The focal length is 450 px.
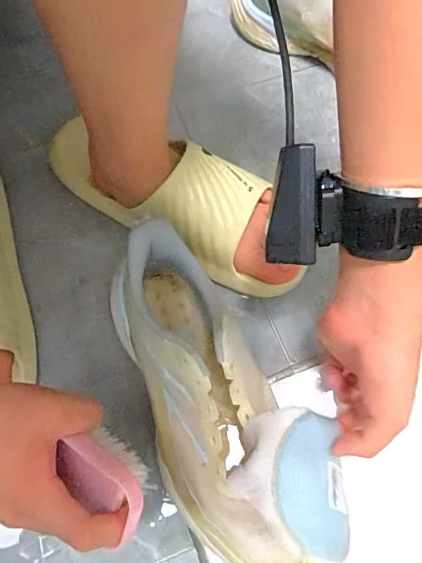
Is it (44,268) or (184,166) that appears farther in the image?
(44,268)

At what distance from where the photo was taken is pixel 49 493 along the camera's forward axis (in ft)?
0.830

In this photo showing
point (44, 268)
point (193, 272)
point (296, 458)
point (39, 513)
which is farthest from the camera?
point (44, 268)

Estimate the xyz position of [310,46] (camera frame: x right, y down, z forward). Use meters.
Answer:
(0.110, -0.258, 0.493)

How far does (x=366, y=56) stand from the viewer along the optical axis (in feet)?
0.672

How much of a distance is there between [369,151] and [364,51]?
4.5cm

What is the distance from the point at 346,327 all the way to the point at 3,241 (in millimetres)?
303

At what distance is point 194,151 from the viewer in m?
0.389

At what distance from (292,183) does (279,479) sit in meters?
0.186

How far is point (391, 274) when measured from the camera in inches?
9.63

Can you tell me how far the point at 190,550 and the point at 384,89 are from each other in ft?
1.096

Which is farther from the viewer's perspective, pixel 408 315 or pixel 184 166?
pixel 184 166

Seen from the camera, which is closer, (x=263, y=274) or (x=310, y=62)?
(x=263, y=274)

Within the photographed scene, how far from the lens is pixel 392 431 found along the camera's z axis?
27.2 cm

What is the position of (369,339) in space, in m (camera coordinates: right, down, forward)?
(0.094, 0.034, 0.266)

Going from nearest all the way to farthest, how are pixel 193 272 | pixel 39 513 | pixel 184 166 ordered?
pixel 39 513
pixel 193 272
pixel 184 166

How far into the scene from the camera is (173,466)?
32.6cm

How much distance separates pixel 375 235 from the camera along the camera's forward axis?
239 mm

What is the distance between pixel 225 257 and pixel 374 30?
0.215 meters

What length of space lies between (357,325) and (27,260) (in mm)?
303

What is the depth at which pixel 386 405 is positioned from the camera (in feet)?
0.881

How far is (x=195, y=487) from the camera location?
0.311 m

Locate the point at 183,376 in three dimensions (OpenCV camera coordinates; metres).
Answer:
(-0.019, 0.066, 0.313)
